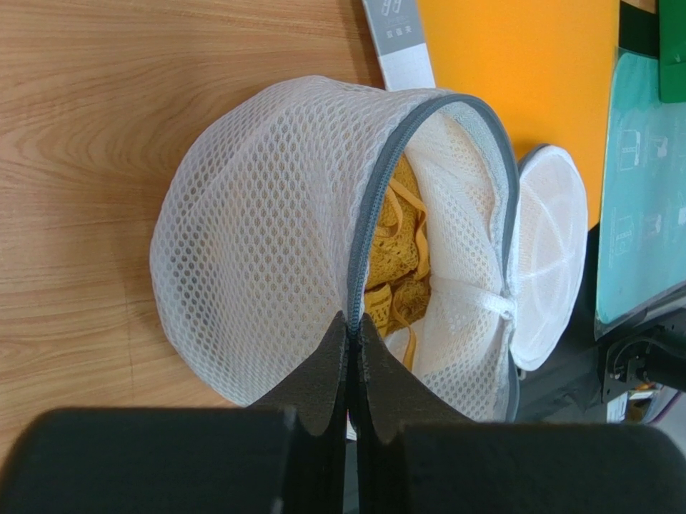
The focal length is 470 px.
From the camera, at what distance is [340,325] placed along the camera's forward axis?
5.05 inches

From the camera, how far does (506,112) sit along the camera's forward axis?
0.319 metres

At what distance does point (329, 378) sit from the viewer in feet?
0.302

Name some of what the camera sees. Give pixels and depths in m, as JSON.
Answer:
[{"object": "bra", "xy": [395, 253], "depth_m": 0.239}, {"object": "bag", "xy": [257, 246], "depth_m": 0.160}]

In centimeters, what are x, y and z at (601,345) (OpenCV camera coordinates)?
(27.1, 9.3, 47.5)

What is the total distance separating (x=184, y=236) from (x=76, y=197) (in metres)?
0.068

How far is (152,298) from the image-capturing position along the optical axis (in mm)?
233

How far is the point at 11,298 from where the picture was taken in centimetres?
20.2

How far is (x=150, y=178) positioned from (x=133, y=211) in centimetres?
1.7

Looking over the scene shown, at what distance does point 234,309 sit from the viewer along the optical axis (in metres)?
0.173

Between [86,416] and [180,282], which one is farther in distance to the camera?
[180,282]

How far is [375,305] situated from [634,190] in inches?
14.05

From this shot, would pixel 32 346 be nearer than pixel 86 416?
No

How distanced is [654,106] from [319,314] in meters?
0.470

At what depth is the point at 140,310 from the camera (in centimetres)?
23.1

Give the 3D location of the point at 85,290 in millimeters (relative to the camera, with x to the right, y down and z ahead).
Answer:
(-119, 16, 217)

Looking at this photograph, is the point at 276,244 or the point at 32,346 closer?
the point at 276,244

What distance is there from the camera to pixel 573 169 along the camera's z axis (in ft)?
1.073
